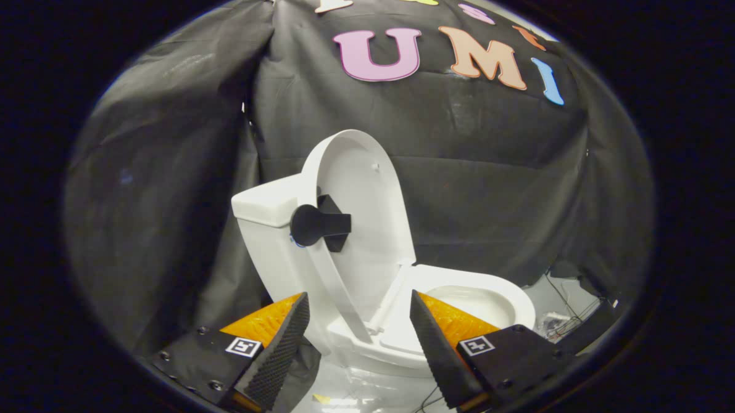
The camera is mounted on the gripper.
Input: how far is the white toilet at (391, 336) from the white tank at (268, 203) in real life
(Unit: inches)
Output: Around 12.7 inches.
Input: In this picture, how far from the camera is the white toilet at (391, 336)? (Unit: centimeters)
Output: Roughly 28.6 centimeters from the viewpoint.
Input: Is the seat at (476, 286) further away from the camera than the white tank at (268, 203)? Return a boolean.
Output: true
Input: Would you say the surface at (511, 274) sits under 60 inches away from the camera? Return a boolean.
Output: true
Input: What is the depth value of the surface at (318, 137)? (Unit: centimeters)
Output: Maybe 63.7 centimeters.
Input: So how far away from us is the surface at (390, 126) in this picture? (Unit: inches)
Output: Looks like 24.6 inches.
